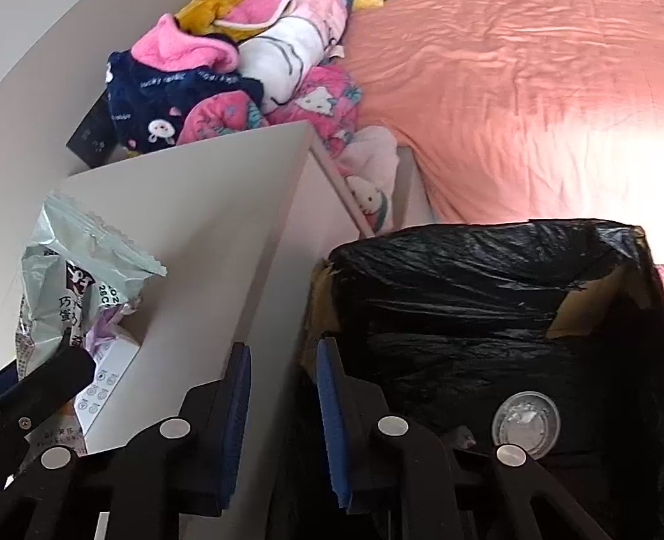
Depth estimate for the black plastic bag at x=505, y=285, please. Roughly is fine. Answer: 36 centimetres.
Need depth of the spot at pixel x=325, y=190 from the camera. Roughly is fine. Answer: 40 centimetres.
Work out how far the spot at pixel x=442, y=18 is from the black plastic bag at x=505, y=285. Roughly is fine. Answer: 80 centimetres.
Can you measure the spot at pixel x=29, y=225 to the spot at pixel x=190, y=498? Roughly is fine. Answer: 66 centimetres.
